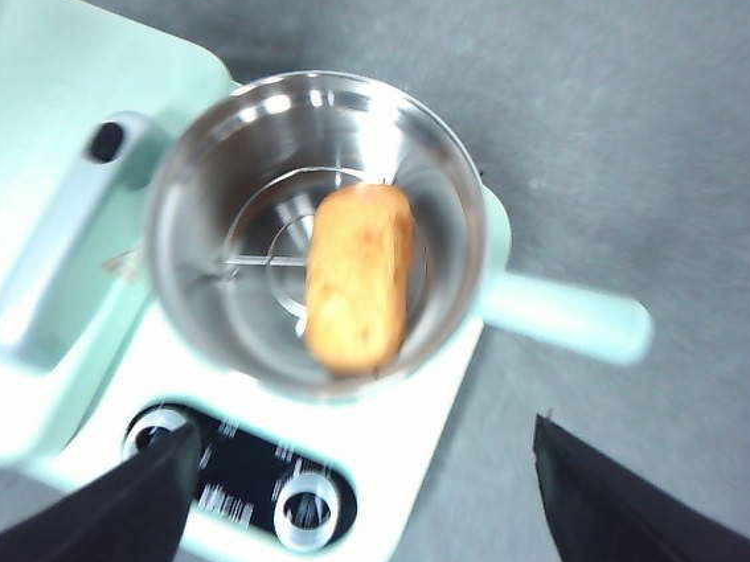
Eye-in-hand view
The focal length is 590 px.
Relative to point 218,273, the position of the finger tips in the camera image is lower.
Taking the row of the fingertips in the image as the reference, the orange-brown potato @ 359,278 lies above it.
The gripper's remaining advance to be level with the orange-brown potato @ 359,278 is 5.7 in.
